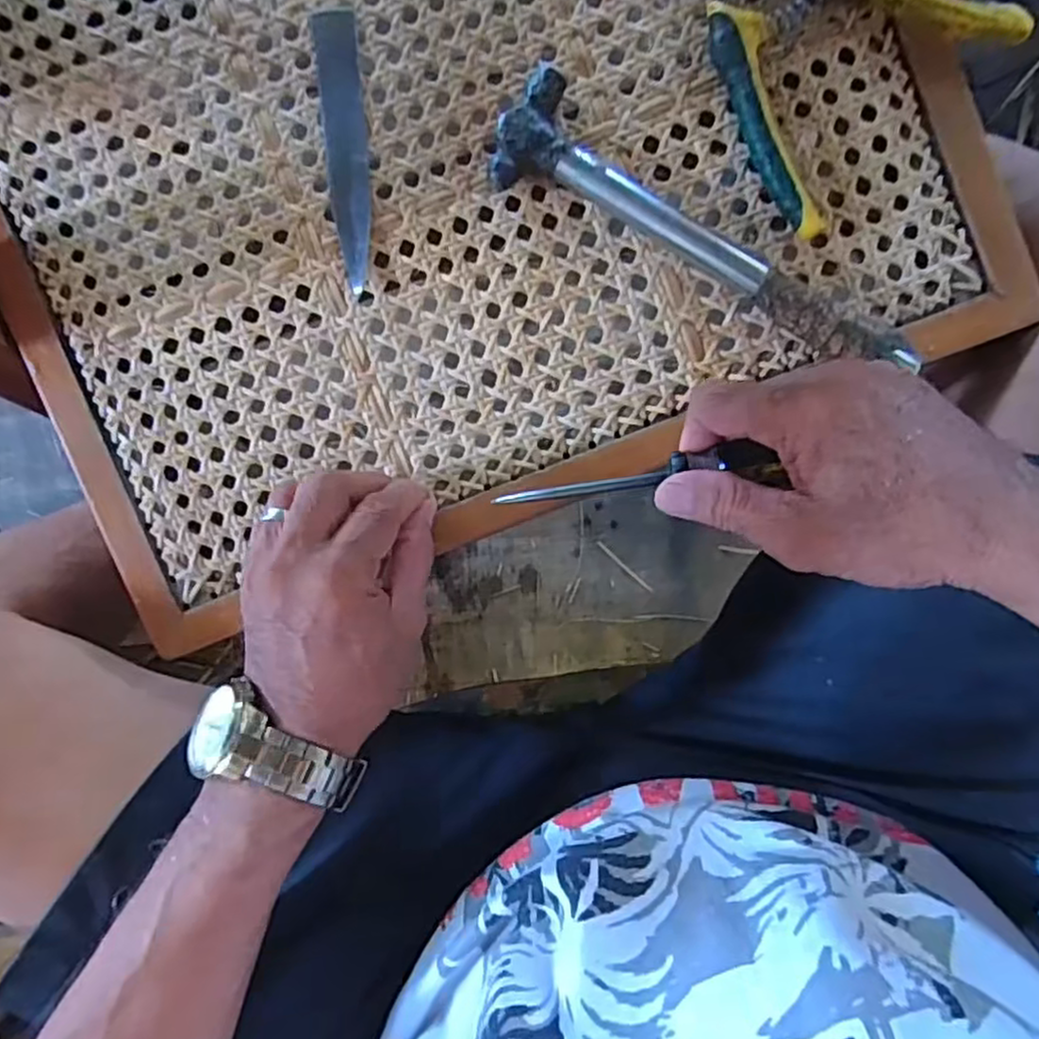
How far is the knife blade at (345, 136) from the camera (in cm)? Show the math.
Edges: (330, 8), (363, 293)
Physical span parallel to the image plane ≈ 14.7 cm
Apparent span = √((363 - 330)² + (293 - 8)²) = 287 px
Focal length ≈ 710 px
Depth = focal length · physical span / apparent span = 710 · 14.7 / 287 = 36.4 cm
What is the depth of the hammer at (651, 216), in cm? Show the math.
Edges: (532, 70), (919, 371)
Physical span parallel to the image plane ≈ 24.5 cm
Apparent span = √((919 - 532)² + (371 - 70)²) = 490 px
Depth = focal length · physical span / apparent span = 710 · 24.5 / 490 = 35.5 cm
